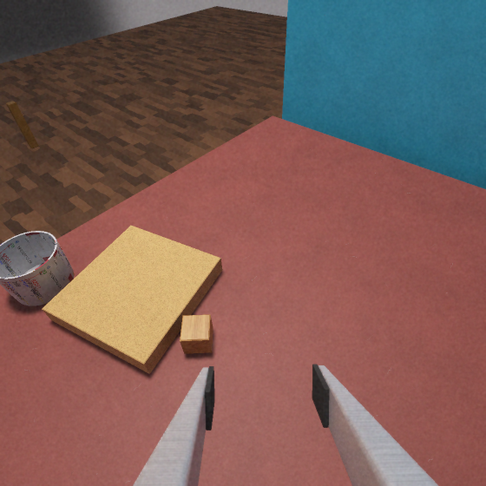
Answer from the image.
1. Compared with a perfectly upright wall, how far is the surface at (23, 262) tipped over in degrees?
Roughly 3 degrees.
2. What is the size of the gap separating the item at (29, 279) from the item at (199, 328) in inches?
Roughly 6 inches.
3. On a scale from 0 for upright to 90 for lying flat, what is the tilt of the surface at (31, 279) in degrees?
Roughly 0 degrees.
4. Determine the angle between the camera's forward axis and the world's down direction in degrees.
Roughly 44 degrees.
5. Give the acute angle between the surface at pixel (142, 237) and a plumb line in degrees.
Roughly 90 degrees.
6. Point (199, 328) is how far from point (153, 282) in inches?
Roughly 3 inches.
